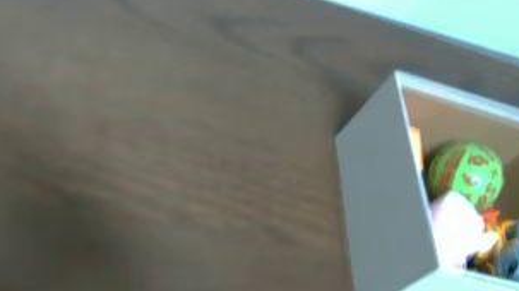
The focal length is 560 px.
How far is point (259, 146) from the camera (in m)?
0.52
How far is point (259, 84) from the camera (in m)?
0.56
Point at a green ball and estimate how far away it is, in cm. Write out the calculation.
Location: (466, 166)
Edge pixels: (460, 193), (475, 143)
Apparent span = √((475 − 460)² + (193 − 143)²) = 52 px
True span ≈ 4.9 cm
Depth = focal length × true span ÷ apparent span = 560 × 4.9 ÷ 52 = 52.8 cm
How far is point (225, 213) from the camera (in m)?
0.46
